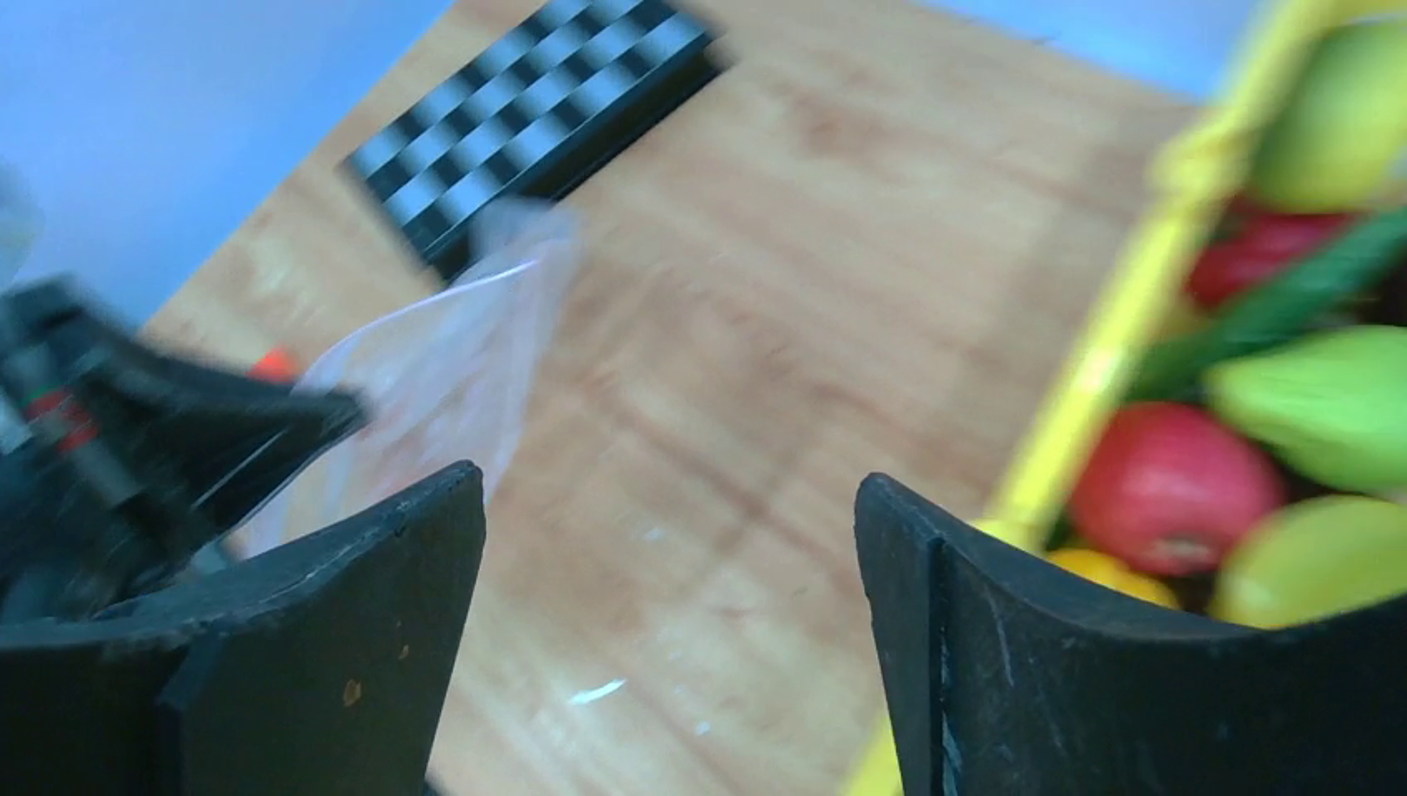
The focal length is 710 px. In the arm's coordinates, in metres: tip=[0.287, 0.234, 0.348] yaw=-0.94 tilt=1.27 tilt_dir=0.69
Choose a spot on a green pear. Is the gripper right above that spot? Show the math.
Green pear: pixel (1311, 397)
Going straight down, the gripper lands at: (788, 617)
Offset right in the picture ≈ 0.230 m
Offset up in the picture ≈ 0.069 m
Picture right, in the arm's axes = (cos(yaw), sin(yaw)) = (cos(-0.94), sin(-0.94)) = (0.590, -0.808)
Picture up, in the arm's axes = (-sin(yaw), cos(yaw)) = (0.808, 0.590)
Move = offset right × picture right + offset up × picture up = 0.230 × (0.590, -0.808) + 0.069 × (0.808, 0.590) = (0.191, -0.145) m
New position = tip + move = (0.287, 0.234) + (0.191, -0.145) = (0.478, 0.089) m
Distance to move = √(0.191² + (-0.145)²) = 0.240 m
Lined up (within 0.02 m)? 0.240 ≥ 0.02, so no
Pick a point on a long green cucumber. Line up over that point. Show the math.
Long green cucumber: pixel (1273, 314)
Going straight down, the gripper lands at: (788, 617)
Offset right in the picture ≈ 0.231 m
Offset up in the picture ≈ 0.111 m
Picture right, in the arm's axes = (cos(yaw), sin(yaw)) = (cos(-0.94), sin(-0.94)) = (0.590, -0.808)
Picture up, in the arm's axes = (-sin(yaw), cos(yaw)) = (0.808, 0.590)
Move = offset right × picture right + offset up × picture up = 0.231 × (0.590, -0.808) + 0.111 × (0.808, 0.590) = (0.226, -0.121) m
New position = tip + move = (0.287, 0.234) + (0.226, -0.121) = (0.513, 0.113) m
Distance to move = √(0.226² + (-0.121)²) = 0.256 m
Already lined up (within 0.02 m)? 0.256 ≥ 0.02, so no
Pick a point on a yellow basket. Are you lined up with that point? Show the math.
Yellow basket: pixel (1198, 166)
Going straight down, the gripper lands at: (788, 617)
Offset right in the picture ≈ 0.171 m
Offset up in the picture ≈ 0.131 m
Picture right, in the arm's axes = (cos(yaw), sin(yaw)) = (cos(-0.94), sin(-0.94)) = (0.590, -0.808)
Picture up, in the arm's axes = (-sin(yaw), cos(yaw)) = (0.808, 0.590)
Move = offset right × picture right + offset up × picture up = 0.171 × (0.590, -0.808) + 0.131 × (0.808, 0.590) = (0.207, -0.061) m
New position = tip + move = (0.287, 0.234) + (0.207, -0.061) = (0.494, 0.173) m
Distance to move = √(0.207² + (-0.061)²) = 0.216 m
Lined up (within 0.02 m)? 0.216 ≥ 0.02, so no
